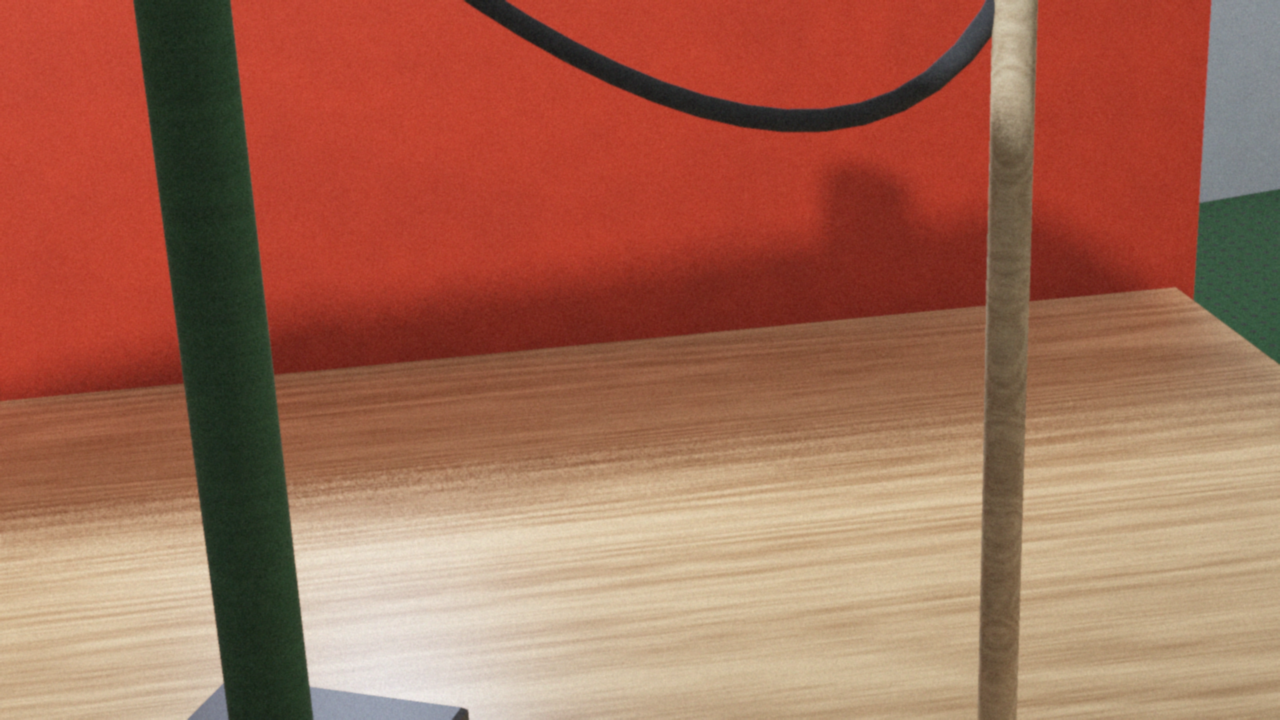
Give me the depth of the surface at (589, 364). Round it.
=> 113 centimeters
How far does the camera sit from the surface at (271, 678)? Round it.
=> 69 centimeters
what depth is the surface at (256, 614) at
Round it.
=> 68 centimeters
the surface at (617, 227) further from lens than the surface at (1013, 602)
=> yes
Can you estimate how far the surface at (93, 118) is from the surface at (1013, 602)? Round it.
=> 66 centimeters
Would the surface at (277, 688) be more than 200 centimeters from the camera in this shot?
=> no
